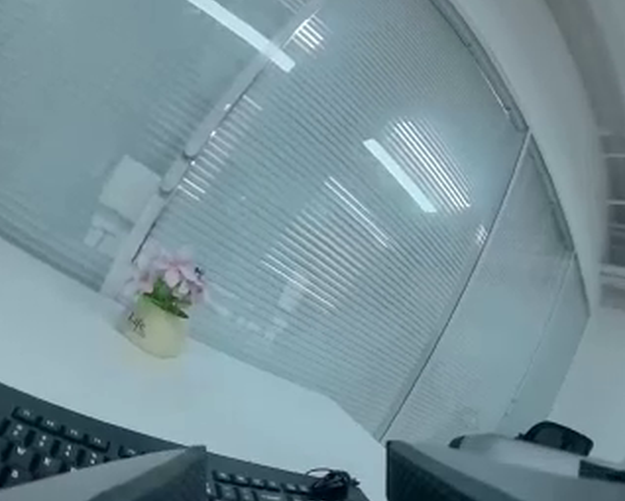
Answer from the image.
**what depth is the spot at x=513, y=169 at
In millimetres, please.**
Looks like 1254 millimetres.

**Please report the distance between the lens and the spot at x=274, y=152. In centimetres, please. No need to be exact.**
74 centimetres.

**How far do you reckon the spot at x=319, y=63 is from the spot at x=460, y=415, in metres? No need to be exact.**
1.55 metres or so.

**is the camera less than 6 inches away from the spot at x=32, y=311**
No

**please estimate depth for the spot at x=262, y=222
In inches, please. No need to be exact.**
Roughly 29 inches.

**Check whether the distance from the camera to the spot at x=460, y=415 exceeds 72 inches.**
No

